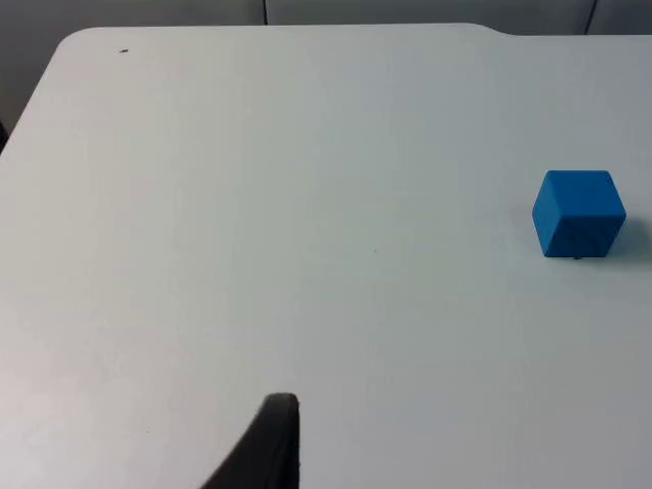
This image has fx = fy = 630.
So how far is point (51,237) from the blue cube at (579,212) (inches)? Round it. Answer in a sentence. Measured in 3D, the distance from point (51,237) to the blue cube at (579,212) is 17 in.
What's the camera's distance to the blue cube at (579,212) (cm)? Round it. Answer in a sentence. The estimated depth of the blue cube at (579,212) from the camera is 48 cm.
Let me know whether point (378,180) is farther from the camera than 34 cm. Yes
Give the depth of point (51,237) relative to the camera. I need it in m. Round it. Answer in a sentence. Point (51,237) is at a depth of 0.54 m.
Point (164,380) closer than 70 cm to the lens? Yes
